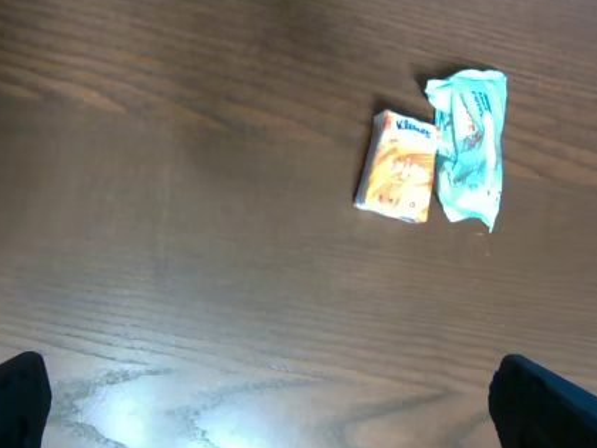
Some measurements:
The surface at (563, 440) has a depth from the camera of 76 millimeters.
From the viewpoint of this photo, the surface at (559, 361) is 395 millimeters away.
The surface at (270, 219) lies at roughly 351 millimeters from the camera.
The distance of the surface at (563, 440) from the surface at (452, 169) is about 290 millimeters.
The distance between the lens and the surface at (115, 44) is 333 millimeters.
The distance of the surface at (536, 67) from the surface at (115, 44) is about 346 millimeters.
